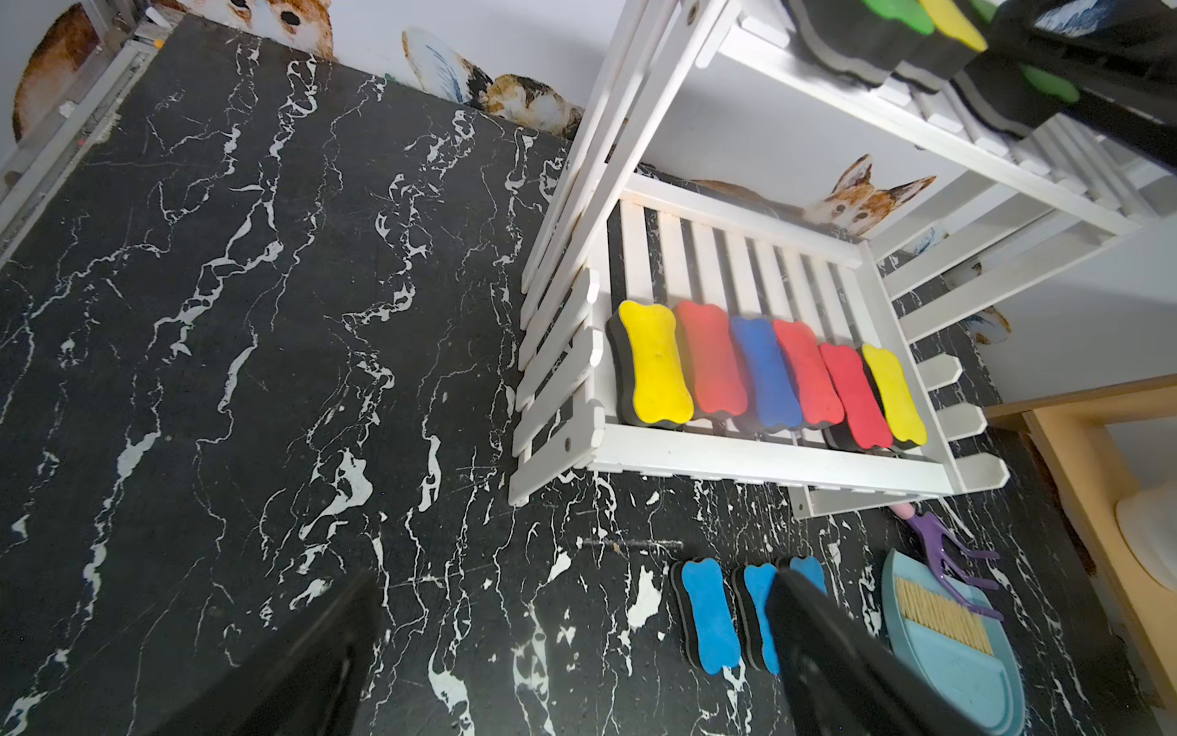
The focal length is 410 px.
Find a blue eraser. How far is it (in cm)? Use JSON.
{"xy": [778, 407], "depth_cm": 24.7}
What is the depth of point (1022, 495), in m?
0.550
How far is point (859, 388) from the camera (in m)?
0.280
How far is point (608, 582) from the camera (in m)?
0.319
